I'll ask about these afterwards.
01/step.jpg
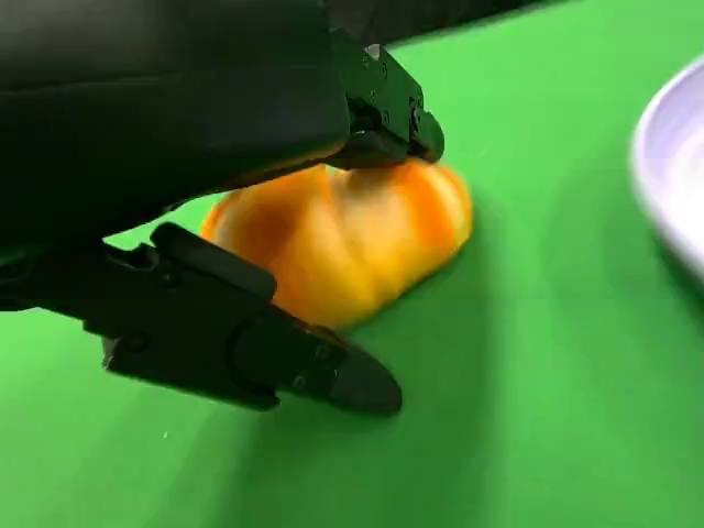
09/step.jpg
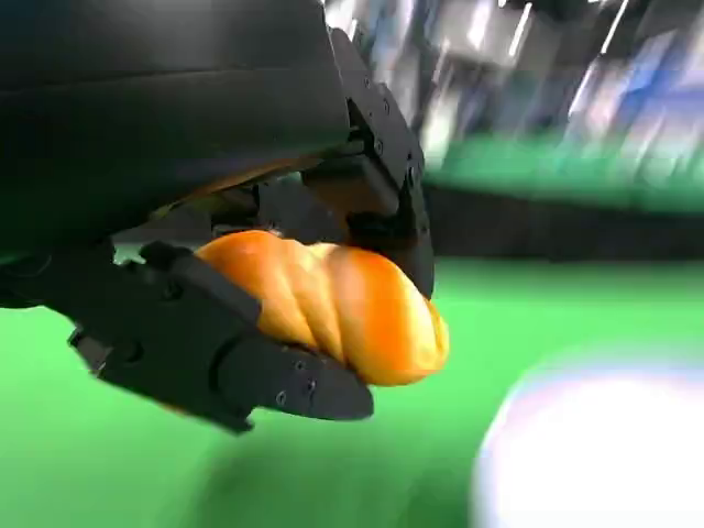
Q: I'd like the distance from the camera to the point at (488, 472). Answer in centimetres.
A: 16.5
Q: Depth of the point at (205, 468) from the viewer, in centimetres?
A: 17.9
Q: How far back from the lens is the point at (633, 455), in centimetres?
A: 16.8
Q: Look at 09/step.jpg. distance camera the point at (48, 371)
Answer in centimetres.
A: 26.4
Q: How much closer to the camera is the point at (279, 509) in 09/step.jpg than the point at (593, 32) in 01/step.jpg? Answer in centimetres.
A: 11.5
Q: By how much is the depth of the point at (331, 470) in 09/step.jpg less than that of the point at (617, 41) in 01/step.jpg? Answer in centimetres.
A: 7.4
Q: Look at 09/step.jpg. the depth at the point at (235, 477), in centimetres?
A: 17.3
